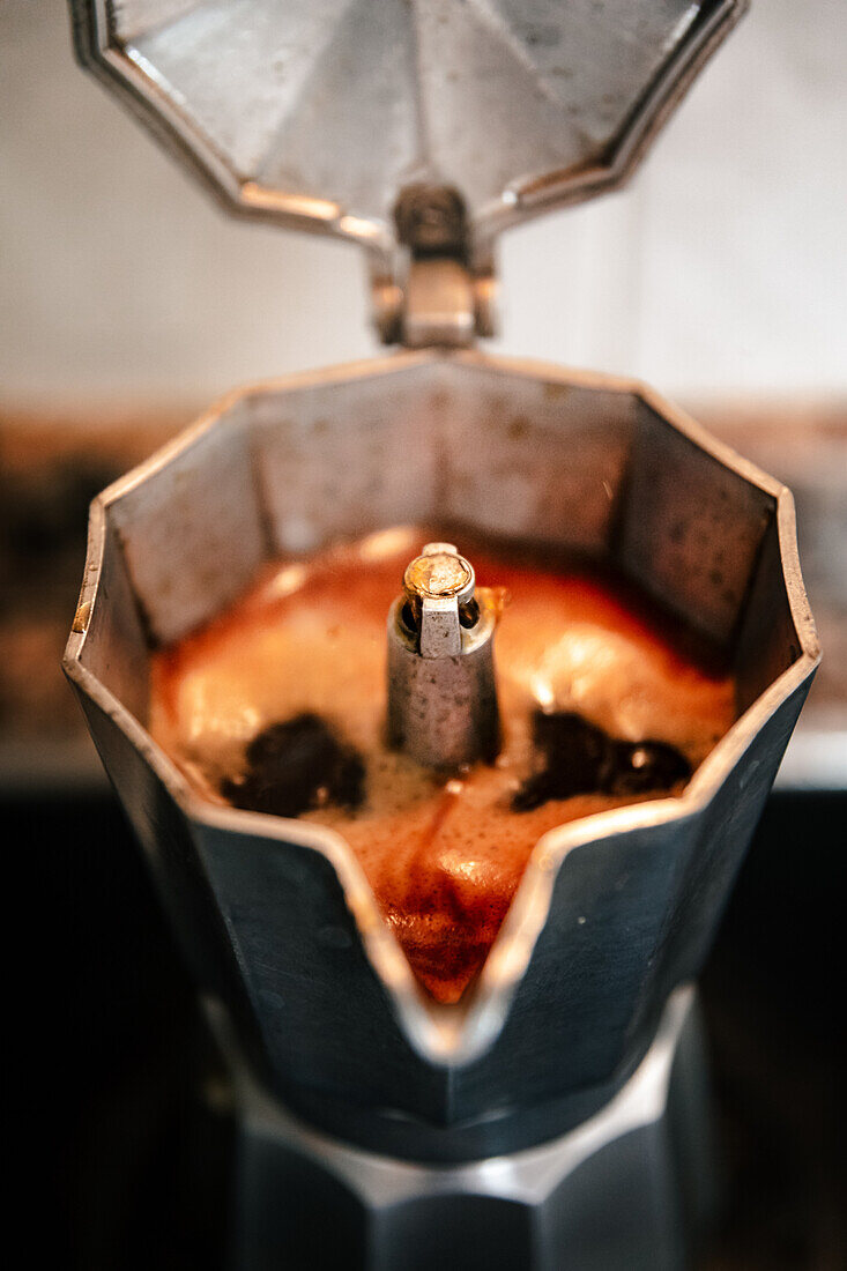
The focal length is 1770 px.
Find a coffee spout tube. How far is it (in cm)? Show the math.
Pixel: (441, 662)
Edge pixels: (439, 543), (446, 770)
Span in the image = √((446 - 439)² + (770 - 543)²) = 227 px
Physical span ≈ 2.8 cm
Distance = focal length × physical span / span in the image = 1770 × 2.8 / 227 = 21.8 cm
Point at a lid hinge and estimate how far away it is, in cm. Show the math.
Pixel: (433, 276)
Edge pixels: (431, 186), (437, 346)
Span in the image = √((437 - 431)² + (346 - 186)²) = 160 px
Physical span ≈ 2.2 cm
Distance = focal length × physical span / span in the image = 1770 × 2.2 / 160 = 24.3 cm
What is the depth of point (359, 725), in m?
0.237
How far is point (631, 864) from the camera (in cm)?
18.6
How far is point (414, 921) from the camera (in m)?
0.215
